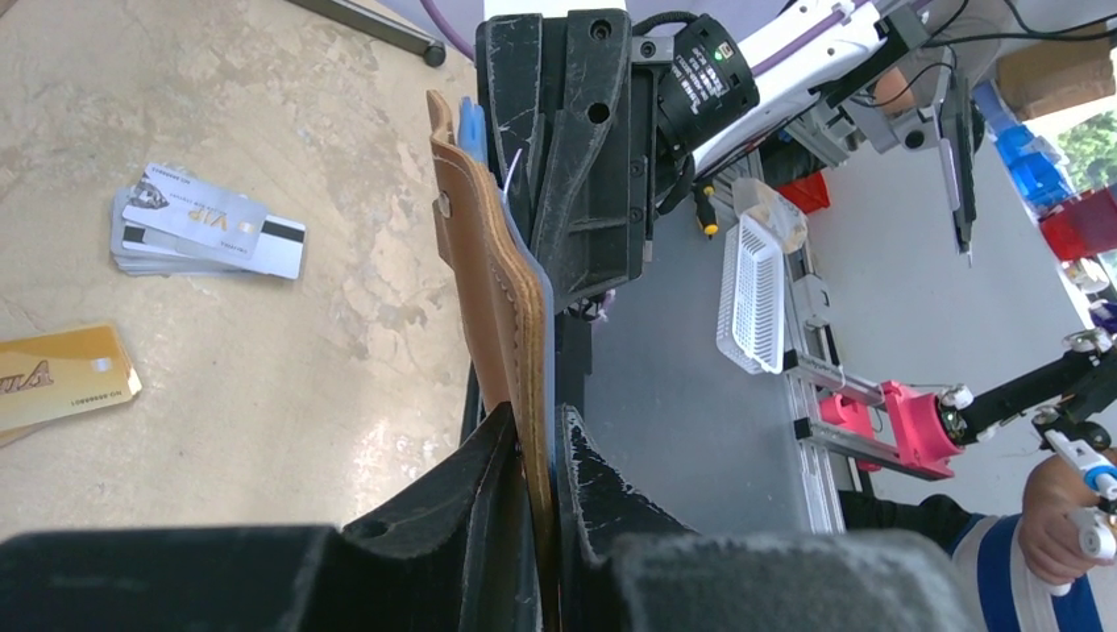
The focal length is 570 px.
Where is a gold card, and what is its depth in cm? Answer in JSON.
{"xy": [67, 374], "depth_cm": 35.0}
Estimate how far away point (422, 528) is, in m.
0.07
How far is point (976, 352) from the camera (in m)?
2.23
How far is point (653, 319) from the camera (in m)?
0.74
